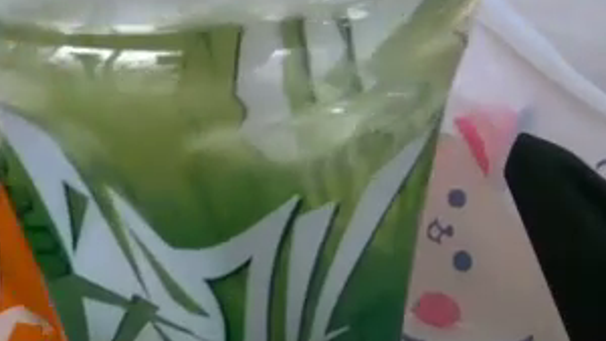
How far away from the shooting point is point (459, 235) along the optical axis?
0.768ft

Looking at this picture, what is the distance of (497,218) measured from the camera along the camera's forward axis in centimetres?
23.1

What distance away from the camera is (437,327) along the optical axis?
222 millimetres

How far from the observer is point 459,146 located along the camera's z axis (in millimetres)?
229

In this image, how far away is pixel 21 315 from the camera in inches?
5.11

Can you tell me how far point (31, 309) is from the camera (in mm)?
131

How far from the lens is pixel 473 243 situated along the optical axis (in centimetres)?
23.2
